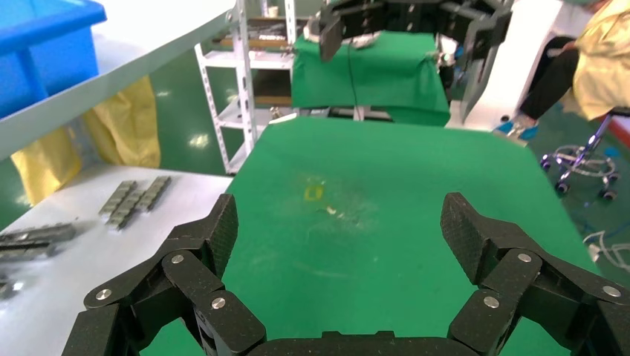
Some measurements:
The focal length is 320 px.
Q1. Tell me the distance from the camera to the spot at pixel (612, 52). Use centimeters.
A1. The estimated depth of the spot at pixel (612, 52) from the camera is 164.7 cm.

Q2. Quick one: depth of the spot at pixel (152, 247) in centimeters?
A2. In camera coordinates, the spot at pixel (152, 247) has a depth of 63.1 cm.

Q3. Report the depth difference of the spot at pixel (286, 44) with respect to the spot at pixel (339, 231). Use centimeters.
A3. The difference in camera distance, the spot at pixel (286, 44) minus the spot at pixel (339, 231), is 120.5 cm.

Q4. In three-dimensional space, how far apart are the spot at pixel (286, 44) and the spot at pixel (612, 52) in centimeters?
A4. The vector from the spot at pixel (286, 44) to the spot at pixel (612, 52) has a length of 168.4 cm.

